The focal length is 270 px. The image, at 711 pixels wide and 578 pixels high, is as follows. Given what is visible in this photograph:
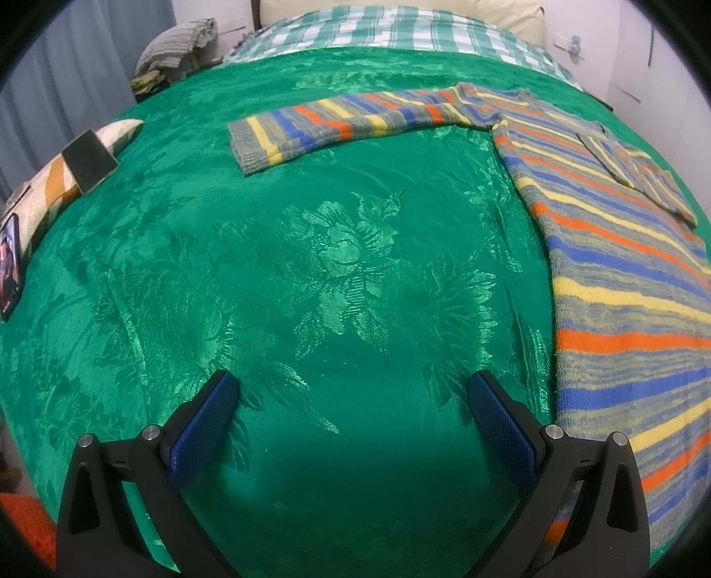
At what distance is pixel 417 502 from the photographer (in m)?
0.073

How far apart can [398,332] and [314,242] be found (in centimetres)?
6.1

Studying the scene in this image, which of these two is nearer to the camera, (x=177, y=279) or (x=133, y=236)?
(x=177, y=279)

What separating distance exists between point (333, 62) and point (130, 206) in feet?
1.613

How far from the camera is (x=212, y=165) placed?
0.190 m

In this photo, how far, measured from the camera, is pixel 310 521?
0.070 meters

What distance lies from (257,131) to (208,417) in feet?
0.752

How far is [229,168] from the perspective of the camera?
0.600 feet

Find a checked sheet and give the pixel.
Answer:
[391,29]

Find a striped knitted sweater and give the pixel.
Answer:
[622, 276]

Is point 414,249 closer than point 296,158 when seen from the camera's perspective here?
Yes

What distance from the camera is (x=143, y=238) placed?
147 millimetres

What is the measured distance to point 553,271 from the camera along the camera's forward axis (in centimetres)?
11.6

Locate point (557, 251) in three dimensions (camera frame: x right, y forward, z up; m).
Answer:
(0.113, 0.119, 0.024)

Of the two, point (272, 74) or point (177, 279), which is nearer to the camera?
point (177, 279)

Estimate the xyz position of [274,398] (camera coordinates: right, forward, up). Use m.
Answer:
(-0.029, 0.095, -0.038)

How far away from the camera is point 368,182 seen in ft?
0.520

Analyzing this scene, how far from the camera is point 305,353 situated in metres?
0.104

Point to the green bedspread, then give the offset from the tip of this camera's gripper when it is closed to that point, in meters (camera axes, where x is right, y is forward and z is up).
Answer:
[310, 276], offset (-0.018, -0.008, 0.043)

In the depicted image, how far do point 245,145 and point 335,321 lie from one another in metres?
0.177
